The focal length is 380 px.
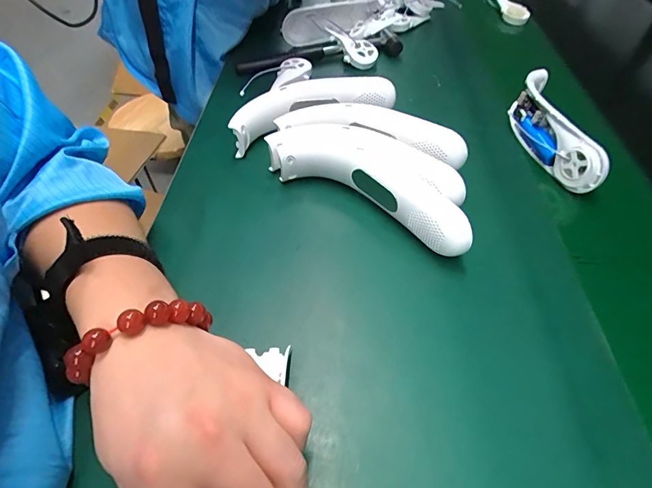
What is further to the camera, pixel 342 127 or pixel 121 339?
pixel 342 127

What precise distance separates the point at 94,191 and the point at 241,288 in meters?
0.161

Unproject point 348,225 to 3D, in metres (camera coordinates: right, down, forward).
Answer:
(0.022, -0.019, 0.384)

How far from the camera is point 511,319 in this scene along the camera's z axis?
31.2 cm

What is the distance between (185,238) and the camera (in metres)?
0.392

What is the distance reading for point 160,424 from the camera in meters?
0.172

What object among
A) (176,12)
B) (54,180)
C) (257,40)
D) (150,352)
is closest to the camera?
(150,352)

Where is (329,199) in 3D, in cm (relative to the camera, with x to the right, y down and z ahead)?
(0.4, -4.6, 39.3)

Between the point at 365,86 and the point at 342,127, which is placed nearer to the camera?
the point at 342,127

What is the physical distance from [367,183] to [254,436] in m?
0.246

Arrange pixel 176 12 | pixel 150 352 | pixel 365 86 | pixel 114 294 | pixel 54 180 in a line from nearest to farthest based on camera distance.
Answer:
pixel 150 352, pixel 114 294, pixel 54 180, pixel 365 86, pixel 176 12

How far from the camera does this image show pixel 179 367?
0.651 feet

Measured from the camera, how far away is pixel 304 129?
1.320 feet

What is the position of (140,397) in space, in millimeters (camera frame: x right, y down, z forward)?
(-89, 73, 182)

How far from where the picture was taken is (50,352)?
24.9 centimetres

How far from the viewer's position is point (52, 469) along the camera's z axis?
21.5 centimetres

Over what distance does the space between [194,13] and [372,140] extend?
0.362 meters

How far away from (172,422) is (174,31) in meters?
0.556

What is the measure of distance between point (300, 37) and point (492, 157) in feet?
1.127

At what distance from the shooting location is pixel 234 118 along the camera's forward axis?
0.401 meters

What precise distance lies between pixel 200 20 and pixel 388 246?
1.436 feet

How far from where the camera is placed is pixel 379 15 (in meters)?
0.618

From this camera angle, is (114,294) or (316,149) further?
(316,149)
